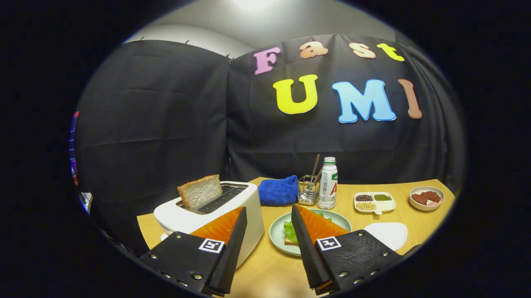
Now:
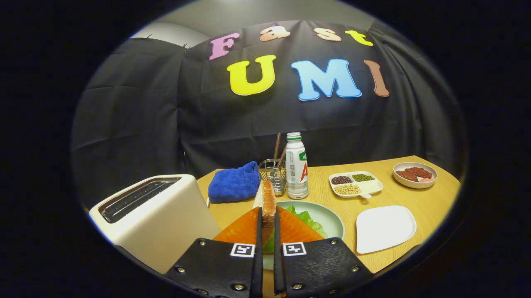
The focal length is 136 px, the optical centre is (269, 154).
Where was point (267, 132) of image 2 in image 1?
[308, 150]
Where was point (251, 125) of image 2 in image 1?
[295, 141]
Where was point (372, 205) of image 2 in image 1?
[380, 221]
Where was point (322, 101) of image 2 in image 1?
[359, 124]
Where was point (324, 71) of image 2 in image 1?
[362, 93]
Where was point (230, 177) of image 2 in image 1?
[274, 186]
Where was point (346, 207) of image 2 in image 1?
[360, 219]
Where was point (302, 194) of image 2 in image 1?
[329, 205]
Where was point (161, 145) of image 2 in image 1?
[210, 150]
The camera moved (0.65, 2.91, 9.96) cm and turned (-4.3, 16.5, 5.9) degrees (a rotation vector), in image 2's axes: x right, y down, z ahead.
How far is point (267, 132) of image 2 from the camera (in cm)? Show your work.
In image 1: (308, 150)
Lens distortion: small
Corrected for the turn = (308, 150) rotated by (4.3, -16.5, -5.9) degrees = (267, 138)
Disparity in y = 138 - 132 = 6 px, too small to triangulate
Depth ≈ 73.6 cm
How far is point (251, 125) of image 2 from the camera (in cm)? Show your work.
In image 1: (295, 141)
Lens distortion: too large to triangulate
Depth ≈ 74.7 cm
